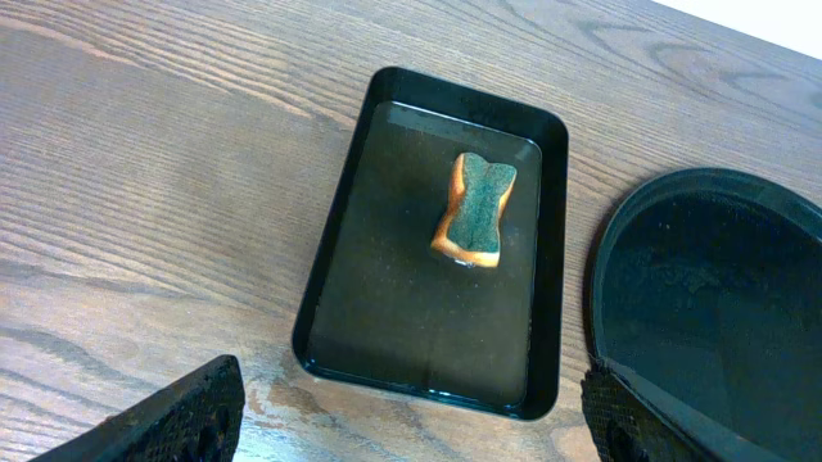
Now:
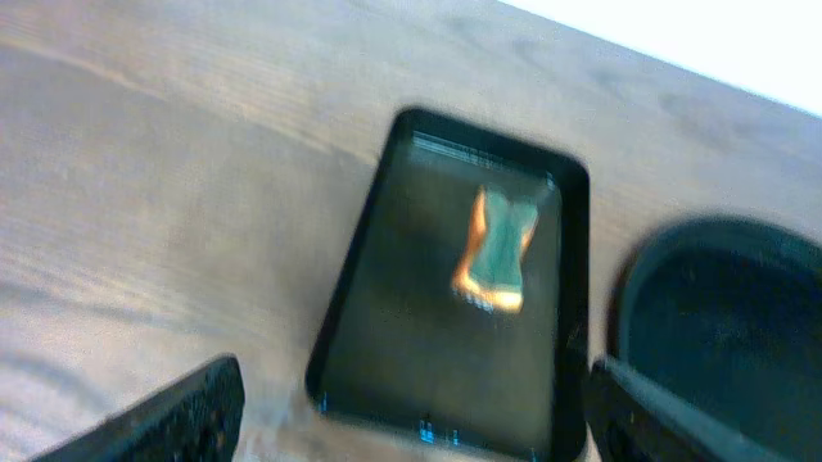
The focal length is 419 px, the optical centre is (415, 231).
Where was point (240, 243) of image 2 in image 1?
[225, 212]
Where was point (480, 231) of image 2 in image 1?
[459, 193]
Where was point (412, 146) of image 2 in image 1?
[391, 107]
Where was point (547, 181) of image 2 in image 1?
[527, 138]
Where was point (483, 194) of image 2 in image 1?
[462, 155]
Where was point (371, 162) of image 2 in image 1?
[351, 124]
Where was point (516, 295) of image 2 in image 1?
[494, 254]
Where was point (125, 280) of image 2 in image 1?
[115, 253]
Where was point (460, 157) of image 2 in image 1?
[440, 116]
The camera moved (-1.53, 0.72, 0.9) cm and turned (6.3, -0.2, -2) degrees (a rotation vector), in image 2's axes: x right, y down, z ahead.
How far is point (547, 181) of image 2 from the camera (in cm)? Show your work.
Same point in image 1: (527, 138)
Lens distortion: small
Without the rotation = (527, 138) rotated by (-6.3, 0.2, 2) degrees = (529, 189)
Disparity in x = 529 - 547 = -18 px
Pixels from centre = 529 - 415 = 114 px
Depth = (focal length * move right - pixels from centre * move ahead) / disparity = (419 * (-1.53) - 114 * 0.9) / (-18) = (-641.07 - 102.6) / (-18) = -743.67 / (-18) = 41.3 cm
